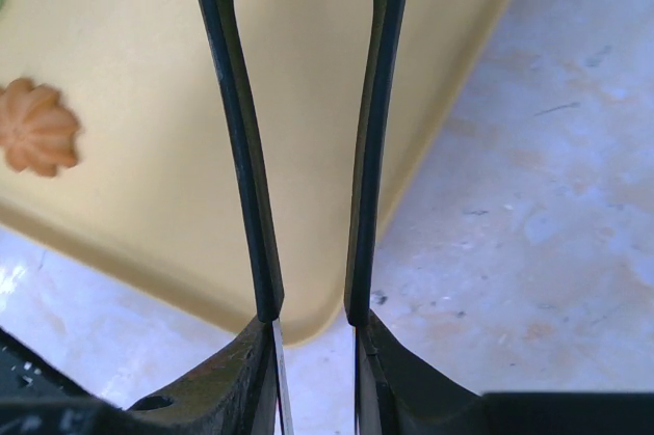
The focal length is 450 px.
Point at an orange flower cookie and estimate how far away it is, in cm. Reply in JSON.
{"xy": [33, 125], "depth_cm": 19.7}
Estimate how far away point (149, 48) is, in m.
0.194
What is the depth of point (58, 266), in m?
0.243
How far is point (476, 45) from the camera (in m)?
0.183
